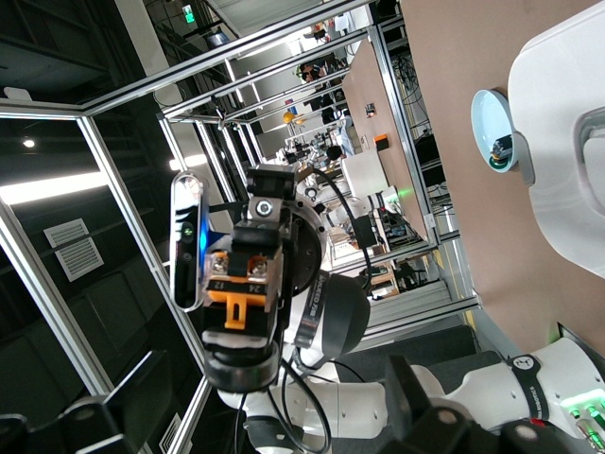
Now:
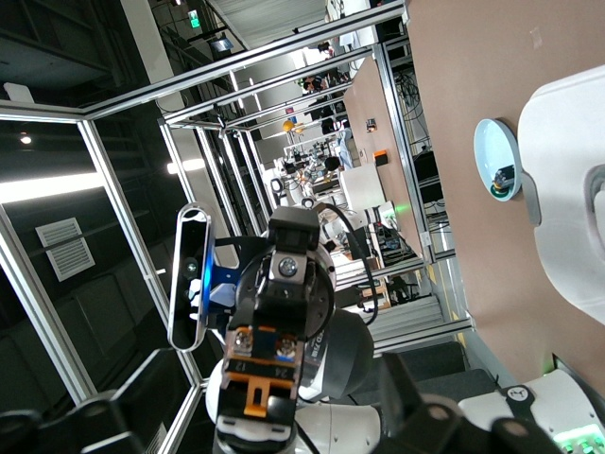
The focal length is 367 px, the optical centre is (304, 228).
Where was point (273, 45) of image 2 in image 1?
[266, 31]
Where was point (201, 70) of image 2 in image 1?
[196, 60]
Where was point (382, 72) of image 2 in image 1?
[379, 55]
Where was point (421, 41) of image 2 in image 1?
[415, 19]
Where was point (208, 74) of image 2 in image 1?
[203, 63]
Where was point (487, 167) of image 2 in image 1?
[485, 139]
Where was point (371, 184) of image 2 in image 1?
[373, 170]
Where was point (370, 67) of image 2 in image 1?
[366, 51]
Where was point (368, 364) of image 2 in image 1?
[364, 324]
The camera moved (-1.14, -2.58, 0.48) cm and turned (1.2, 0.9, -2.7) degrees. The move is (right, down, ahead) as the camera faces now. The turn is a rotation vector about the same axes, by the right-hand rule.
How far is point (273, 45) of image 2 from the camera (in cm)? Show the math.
Match in image 1: (266, 31)
Lens distortion: small
Without the rotation = (266, 31) rotated by (-1.2, -0.9, 2.7) degrees = (270, 39)
Disparity in y = 39 − 45 = -6 px, too small to triangulate
Depth by eye ≈ 125.1 cm
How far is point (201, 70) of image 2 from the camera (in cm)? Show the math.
Match in image 1: (196, 60)
Lens distortion: small
Without the rotation = (196, 60) rotated by (-1.2, -0.9, 2.7) degrees = (199, 63)
Disparity in y = 63 − 70 = -7 px, too small to triangulate
Depth by eye ≈ 123.5 cm
